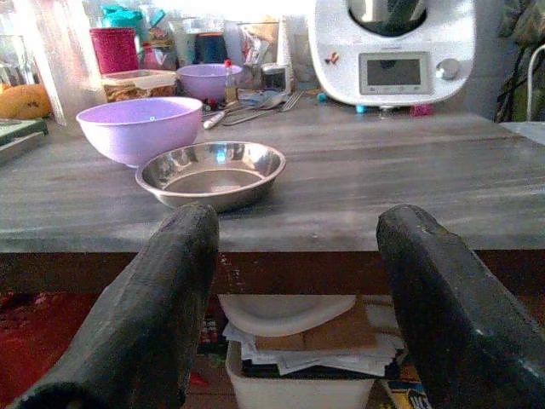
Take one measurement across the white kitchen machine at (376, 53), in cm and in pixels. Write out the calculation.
Physical size ≈ 28.5 cm
Edge pixels: (311, 53), (473, 53)
Size in the image = 473 - 311 = 162 px
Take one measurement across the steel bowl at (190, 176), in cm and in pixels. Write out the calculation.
Physical size ≈ 12.7 cm
Edge pixels: (135, 176), (276, 176)
Size in the image = 276 - 135 = 141 px
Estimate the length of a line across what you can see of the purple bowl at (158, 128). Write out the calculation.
Physical size ≈ 12.6 cm
Edge pixels: (88, 141), (200, 121)
Size in the image = √((200 - 88)² + (141 - 121)²) = 114 px
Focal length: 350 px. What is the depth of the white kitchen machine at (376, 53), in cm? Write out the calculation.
Distance from the camera = focal length × physical size / size in the image = 350 × 28.5 / 162 = 61.6 cm
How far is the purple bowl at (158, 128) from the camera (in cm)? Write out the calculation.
Distance from the camera = focal length × physical size / size in the image = 350 × 12.6 / 114 = 38.7 cm
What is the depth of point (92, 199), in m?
0.346
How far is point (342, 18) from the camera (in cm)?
65.6
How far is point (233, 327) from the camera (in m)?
0.766
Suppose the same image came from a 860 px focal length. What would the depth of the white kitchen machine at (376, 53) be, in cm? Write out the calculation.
Distance from the camera = focal length × physical size / size in the image = 860 × 28.5 / 162 = 151.3 cm
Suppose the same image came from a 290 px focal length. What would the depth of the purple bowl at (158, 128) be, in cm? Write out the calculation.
Distance from the camera = focal length × physical size / size in the image = 290 × 12.6 / 114 = 32.1 cm
